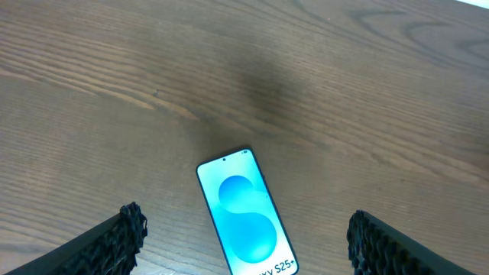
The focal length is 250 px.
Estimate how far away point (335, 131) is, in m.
0.347
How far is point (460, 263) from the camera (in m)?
0.314
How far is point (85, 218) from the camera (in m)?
0.277
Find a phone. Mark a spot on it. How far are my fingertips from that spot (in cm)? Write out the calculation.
Where the fingertips would meet: pixel (243, 225), depth: about 9.5 cm
Phone: pixel (252, 234), depth: about 28.5 cm
Ahead = object depth - fingertip depth = 28.5 - 9.5 = 19.0 cm
Right of the fingertips: about 0.8 cm
Down from the fingertips: about 7.7 cm
Total distance = sqrt(ahead^2 + right^2 + down^2) = sqrt(19.0^2 + 0.8^2 + 7.7^2) = 20.5 cm
